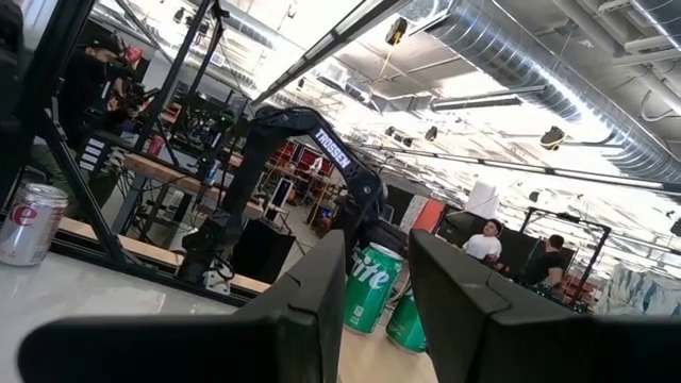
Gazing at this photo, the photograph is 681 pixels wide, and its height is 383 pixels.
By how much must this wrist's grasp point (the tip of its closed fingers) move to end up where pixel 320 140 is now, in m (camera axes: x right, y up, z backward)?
(-0.047, 0.117, -0.573)

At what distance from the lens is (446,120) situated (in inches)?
213.52

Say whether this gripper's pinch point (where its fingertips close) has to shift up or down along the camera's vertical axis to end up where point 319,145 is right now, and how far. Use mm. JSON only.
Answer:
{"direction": "up", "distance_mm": 109}

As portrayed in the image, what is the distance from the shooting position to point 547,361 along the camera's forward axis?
0.047m

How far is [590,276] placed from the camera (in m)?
3.944

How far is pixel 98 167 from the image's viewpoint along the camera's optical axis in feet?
6.266

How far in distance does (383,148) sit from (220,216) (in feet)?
16.720

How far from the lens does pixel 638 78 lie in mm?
2788

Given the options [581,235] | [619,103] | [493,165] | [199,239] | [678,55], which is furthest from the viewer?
[493,165]

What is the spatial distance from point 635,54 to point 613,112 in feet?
3.013

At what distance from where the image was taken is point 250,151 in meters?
0.705

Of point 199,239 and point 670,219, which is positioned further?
point 670,219

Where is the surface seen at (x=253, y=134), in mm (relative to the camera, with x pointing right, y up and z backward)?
(-175, 115, -704)

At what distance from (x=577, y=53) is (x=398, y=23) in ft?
5.379

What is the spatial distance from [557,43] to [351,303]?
139.07 inches

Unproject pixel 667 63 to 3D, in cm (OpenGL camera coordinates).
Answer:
(253.0, 98.2, -263.2)

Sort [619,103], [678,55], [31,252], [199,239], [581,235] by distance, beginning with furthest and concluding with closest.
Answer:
[581,235] > [619,103] > [678,55] > [199,239] > [31,252]

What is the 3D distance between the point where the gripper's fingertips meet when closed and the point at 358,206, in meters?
0.528

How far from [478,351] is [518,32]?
11.201 feet

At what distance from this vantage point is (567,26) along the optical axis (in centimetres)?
285.8

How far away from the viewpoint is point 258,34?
4.563 metres

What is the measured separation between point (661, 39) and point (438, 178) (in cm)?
336.8

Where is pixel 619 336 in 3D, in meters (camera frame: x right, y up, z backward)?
(0.031, -0.016, -0.037)

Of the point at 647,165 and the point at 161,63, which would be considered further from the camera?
the point at 161,63

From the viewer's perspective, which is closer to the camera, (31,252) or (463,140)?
(31,252)

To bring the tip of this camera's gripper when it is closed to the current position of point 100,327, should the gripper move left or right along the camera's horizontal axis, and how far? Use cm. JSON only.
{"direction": "left", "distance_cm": 3.5}

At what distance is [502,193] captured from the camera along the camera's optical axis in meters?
5.270
